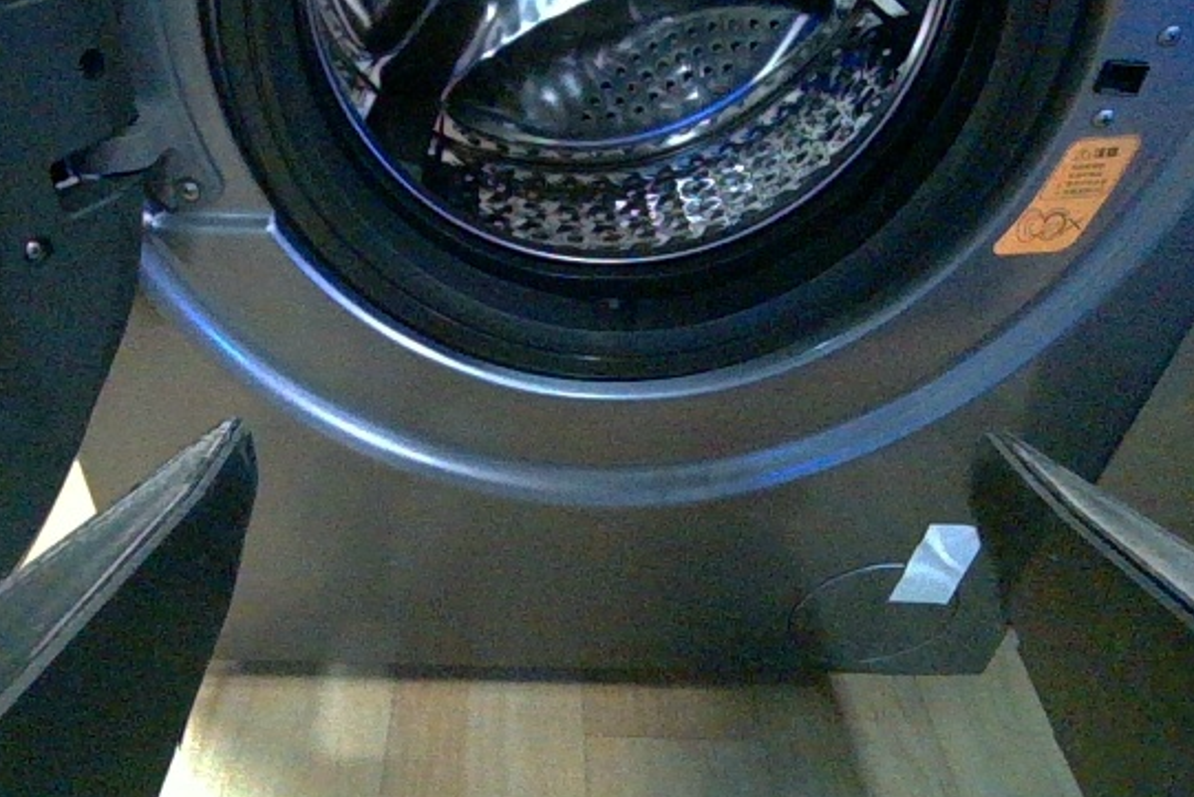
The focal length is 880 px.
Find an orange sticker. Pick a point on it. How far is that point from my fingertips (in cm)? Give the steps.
Where the fingertips would meet: pixel (611, 450), depth: about 10.2 cm
Orange sticker: pixel (1093, 166), depth: about 39.6 cm
Ahead = object depth - fingertip depth = 39.6 - 10.2 = 29.4 cm
Right of the fingertips: about 24.9 cm
Down from the fingertips: about -7.5 cm
Straight-line distance = sqrt(ahead^2 + right^2 + down^2) = sqrt(29.4^2 + 24.9^2 + (-7.5)^2) = 39.3 cm
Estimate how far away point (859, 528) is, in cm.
53.4
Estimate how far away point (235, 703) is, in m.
0.63
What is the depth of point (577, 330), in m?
0.48
